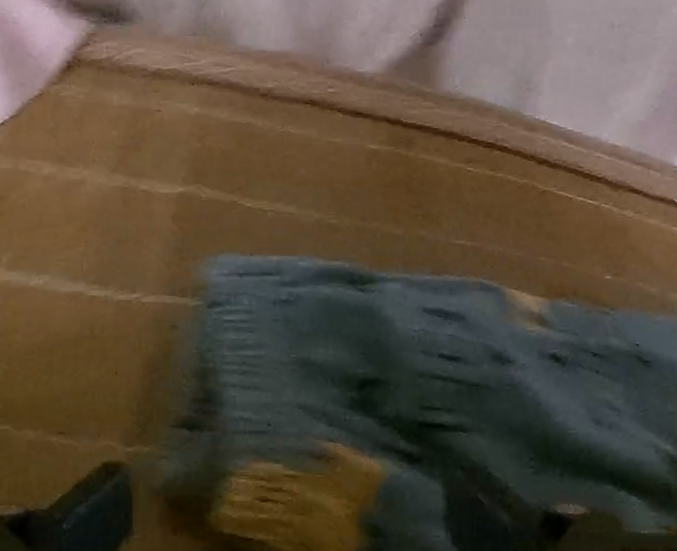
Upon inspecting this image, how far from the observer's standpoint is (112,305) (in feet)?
0.849

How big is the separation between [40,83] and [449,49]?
270mm

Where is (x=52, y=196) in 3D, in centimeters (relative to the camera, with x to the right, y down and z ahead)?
(-12.5, -3.5, 29.4)

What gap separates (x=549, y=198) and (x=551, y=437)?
207 mm

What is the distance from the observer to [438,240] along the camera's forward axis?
351 millimetres

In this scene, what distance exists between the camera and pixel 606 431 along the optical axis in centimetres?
25.9

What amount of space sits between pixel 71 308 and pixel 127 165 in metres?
0.096

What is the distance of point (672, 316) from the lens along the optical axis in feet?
1.206

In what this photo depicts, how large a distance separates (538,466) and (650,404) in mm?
83

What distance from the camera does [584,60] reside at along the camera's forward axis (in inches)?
18.67

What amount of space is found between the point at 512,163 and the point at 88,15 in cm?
28.7

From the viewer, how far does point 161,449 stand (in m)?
0.220

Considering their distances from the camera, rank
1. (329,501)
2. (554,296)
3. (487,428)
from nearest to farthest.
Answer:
(329,501) < (487,428) < (554,296)

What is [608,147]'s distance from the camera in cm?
51.3

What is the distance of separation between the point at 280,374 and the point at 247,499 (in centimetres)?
4.7

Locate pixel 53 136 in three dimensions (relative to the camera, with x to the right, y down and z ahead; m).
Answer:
(-0.139, -0.069, 0.325)

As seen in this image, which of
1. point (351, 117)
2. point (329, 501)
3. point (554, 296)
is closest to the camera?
point (329, 501)

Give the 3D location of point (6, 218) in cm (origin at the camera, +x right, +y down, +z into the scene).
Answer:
(-13.9, -2.5, 27.5)

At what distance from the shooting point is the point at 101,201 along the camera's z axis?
0.984 feet

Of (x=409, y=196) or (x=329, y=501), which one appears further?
(x=409, y=196)

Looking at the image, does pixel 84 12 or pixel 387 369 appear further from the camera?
pixel 84 12

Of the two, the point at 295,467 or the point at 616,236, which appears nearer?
the point at 295,467

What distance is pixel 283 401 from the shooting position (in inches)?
8.54
